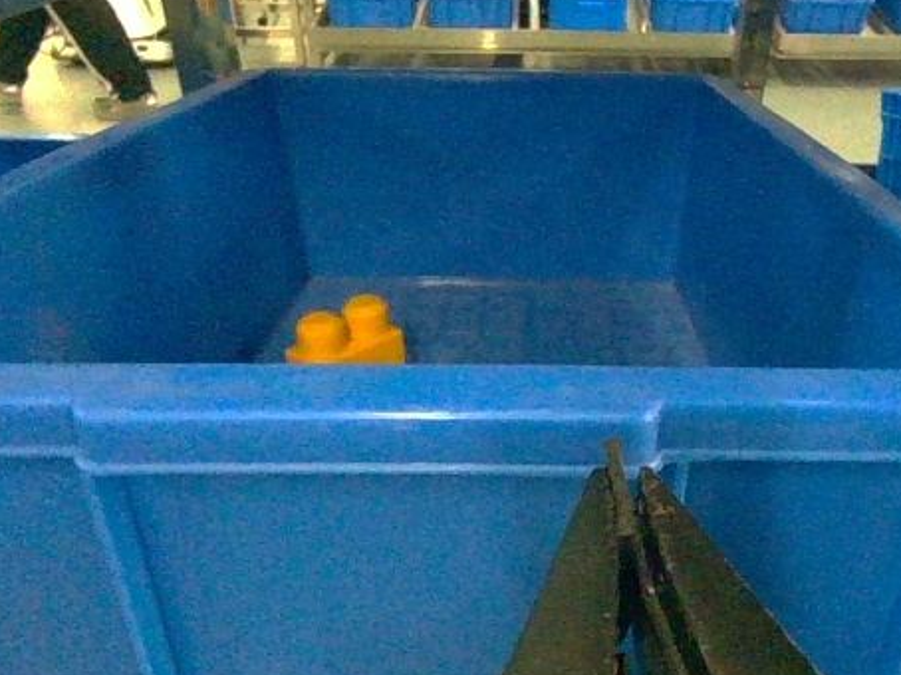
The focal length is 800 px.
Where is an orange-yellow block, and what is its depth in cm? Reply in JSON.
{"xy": [364, 334], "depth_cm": 49.5}
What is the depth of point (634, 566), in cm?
8.5
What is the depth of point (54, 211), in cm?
33.0
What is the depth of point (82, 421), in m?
0.161
